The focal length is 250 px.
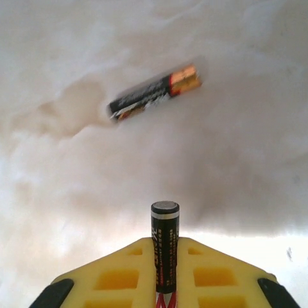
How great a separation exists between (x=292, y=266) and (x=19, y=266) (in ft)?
0.507

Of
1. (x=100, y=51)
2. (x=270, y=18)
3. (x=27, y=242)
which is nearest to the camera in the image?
(x=270, y=18)

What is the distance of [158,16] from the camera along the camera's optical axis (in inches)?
4.48

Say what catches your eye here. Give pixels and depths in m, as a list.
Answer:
- battery [165, 238]: 0.083 m

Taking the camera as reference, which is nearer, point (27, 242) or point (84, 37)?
point (84, 37)

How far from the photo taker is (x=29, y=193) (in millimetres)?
147

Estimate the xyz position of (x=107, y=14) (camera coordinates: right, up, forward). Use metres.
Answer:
(-0.022, 0.066, 0.120)

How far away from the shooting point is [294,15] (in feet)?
0.326

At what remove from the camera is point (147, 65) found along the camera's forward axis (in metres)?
0.118

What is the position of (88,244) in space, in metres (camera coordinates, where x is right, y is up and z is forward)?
(-0.037, -0.051, 0.141)

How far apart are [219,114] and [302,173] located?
4.4 cm

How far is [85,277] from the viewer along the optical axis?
0.065 meters

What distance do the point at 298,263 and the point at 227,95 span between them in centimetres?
8.4

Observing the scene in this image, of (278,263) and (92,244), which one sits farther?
(92,244)

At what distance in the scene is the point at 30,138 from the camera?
0.463 ft

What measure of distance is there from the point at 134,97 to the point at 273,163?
68 millimetres

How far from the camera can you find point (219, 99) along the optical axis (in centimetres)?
11.2

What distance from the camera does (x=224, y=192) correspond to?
0.117 metres
